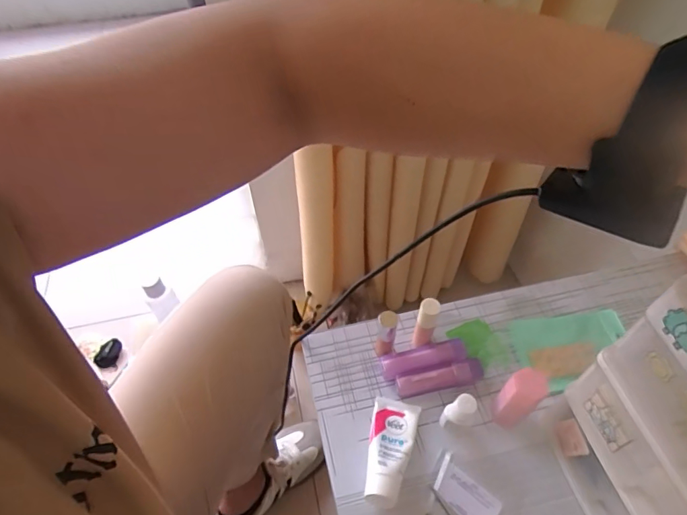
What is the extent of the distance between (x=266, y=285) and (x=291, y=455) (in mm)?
434

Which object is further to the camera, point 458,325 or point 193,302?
point 193,302

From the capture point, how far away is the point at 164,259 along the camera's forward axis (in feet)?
2.960

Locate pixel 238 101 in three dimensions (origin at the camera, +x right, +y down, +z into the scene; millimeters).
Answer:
(-54, -81, 231)

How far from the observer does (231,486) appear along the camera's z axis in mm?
733

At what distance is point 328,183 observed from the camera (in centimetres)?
80.4

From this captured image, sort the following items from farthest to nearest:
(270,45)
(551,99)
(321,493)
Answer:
(321,493) > (270,45) > (551,99)

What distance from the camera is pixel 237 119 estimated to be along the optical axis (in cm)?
23.7

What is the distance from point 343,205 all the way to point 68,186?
661 mm

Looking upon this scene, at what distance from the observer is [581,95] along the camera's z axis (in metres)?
0.191

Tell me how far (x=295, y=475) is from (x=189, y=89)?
800 millimetres

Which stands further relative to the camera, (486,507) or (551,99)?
(486,507)

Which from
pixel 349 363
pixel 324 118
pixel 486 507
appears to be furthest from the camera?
pixel 349 363

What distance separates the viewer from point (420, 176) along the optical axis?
787mm

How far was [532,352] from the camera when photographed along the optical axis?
0.491 m

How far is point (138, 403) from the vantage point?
0.554 metres

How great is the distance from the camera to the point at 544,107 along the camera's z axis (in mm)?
196

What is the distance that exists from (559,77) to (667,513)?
320 millimetres

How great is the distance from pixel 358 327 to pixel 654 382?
0.282 m

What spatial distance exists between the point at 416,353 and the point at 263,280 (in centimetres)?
24.0

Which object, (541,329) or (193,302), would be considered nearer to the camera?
(541,329)

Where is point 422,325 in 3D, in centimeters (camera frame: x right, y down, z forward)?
(8.0, 6.8, 45.1)

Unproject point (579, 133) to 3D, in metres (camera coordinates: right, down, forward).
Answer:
(0.107, -0.057, 0.204)
